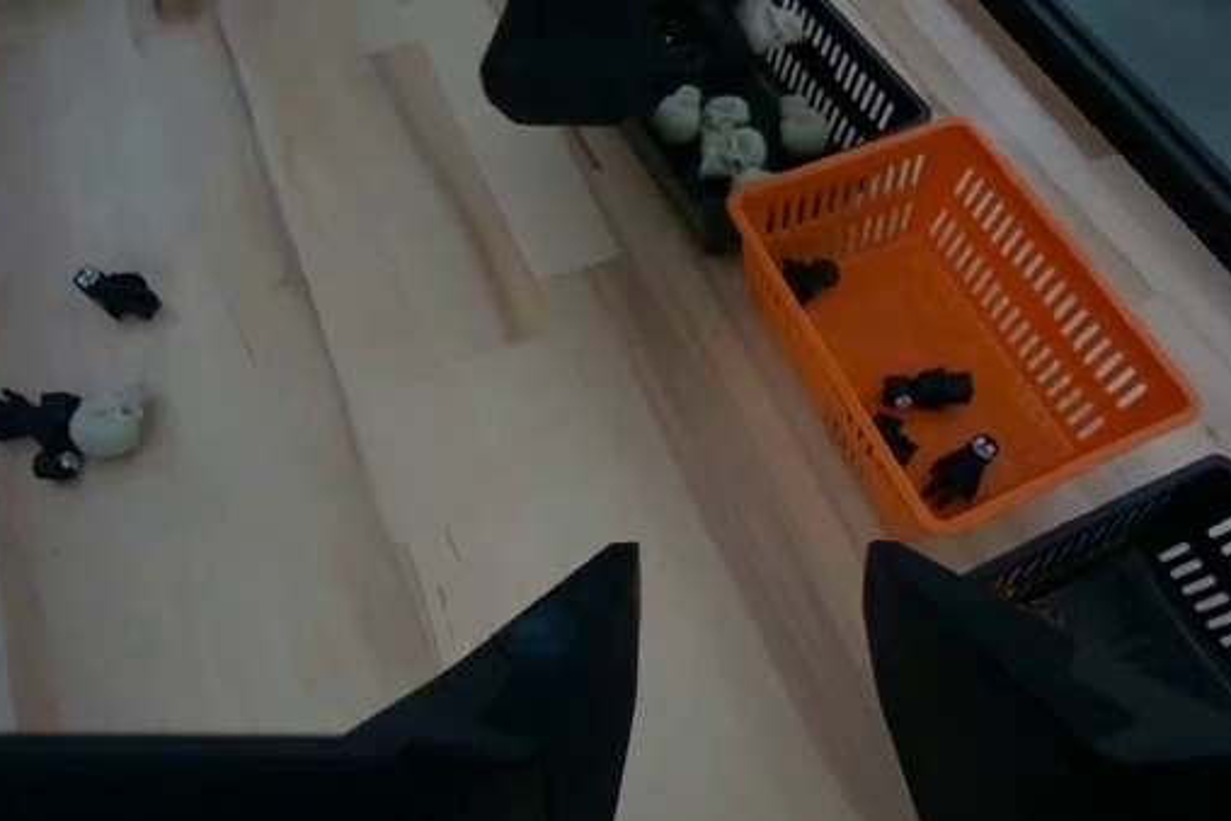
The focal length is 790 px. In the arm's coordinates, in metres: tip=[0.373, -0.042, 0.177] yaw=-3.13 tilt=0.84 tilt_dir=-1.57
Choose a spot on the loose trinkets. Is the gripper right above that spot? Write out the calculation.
Loose trinkets: pixel (59, 425)
Where the gripper would land: (698, 740)
Gap right in the picture ≈ -0.256 m
Gap up in the picture ≈ 0.115 m
Picture right, in the arm's axes = (cos(yaw), sin(yaw)) = (cos(-3.13), sin(-3.13)) = (-1.000, -0.012)
Picture up, in the arm's axes = (-sin(yaw), cos(yaw)) = (0.012, -1.000)
Move = gap right × picture right + gap up × picture up = -0.256 × (-1.000, -0.012) + 0.115 × (0.012, -1.000) = (0.257, -0.112) m
Target = tip + move = (0.373, -0.042) + (0.257, -0.112) = (0.630, -0.154) m
Length of the move = √(0.257² + (-0.112)²) = 0.280 m
Lined up (within 0.02 m)? 0.280 ≥ 0.02, so no
